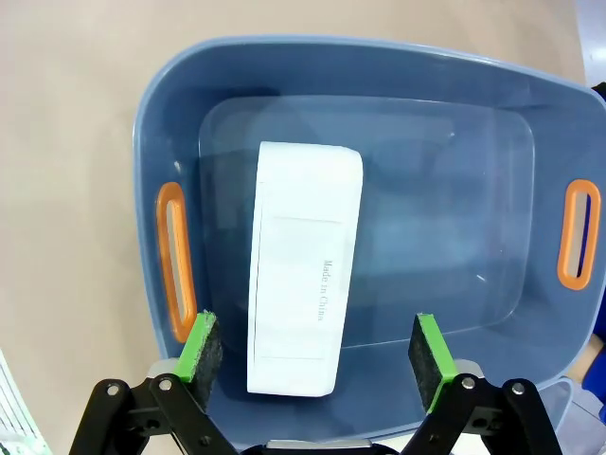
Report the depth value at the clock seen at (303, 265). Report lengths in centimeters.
Approximately 15.4 centimeters
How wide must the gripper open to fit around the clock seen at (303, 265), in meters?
Approximately 0.047 meters
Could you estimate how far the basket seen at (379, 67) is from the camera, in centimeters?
Approximately 15.5 centimeters
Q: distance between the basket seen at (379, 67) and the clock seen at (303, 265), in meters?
Approximately 0.104 meters
